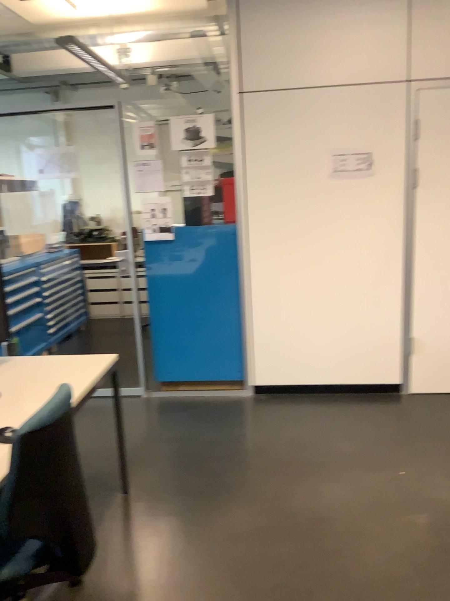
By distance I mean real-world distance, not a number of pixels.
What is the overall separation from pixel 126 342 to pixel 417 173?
2964mm

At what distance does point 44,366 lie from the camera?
226cm

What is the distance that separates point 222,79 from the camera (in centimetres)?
381

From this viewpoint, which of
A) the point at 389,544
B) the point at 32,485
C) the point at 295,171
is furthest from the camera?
the point at 295,171

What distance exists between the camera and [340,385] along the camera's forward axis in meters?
3.66

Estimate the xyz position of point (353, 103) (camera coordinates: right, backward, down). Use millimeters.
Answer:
(819, -3205, -1248)

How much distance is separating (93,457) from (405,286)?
2290 mm

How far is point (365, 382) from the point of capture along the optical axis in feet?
11.9

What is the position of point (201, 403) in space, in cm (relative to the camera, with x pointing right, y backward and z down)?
(-17, -358, 75)

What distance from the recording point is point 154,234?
11.6 ft

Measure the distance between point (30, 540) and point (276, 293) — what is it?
237 centimetres

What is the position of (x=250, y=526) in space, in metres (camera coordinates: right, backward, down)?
(0.11, -2.23, 1.01)

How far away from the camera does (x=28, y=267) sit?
4551mm

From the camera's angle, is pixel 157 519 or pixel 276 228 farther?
pixel 276 228

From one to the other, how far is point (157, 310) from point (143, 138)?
1191mm

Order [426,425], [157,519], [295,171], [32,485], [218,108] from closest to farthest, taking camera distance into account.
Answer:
[32,485]
[157,519]
[426,425]
[295,171]
[218,108]

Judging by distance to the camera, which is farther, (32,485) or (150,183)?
(150,183)

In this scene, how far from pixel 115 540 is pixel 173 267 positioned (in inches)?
74.3

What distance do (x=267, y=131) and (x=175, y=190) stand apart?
72 cm

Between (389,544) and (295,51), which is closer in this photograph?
(389,544)

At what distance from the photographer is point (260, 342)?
11.8 feet

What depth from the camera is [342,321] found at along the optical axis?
139 inches

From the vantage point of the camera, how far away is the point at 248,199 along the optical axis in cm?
339
